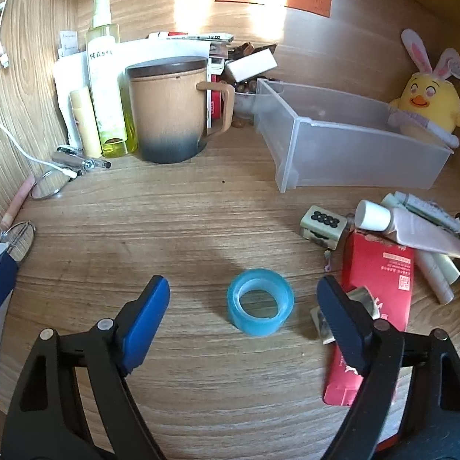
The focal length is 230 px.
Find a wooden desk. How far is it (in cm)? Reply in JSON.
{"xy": [184, 217], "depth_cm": 19.0}
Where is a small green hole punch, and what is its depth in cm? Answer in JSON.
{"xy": [322, 226], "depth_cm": 16.6}
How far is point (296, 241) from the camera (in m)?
0.177
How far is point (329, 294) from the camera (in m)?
0.094
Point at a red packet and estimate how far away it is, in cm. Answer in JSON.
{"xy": [380, 287], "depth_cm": 12.9}
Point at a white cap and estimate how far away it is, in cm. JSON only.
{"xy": [373, 216], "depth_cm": 14.3}
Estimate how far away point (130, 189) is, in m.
0.212
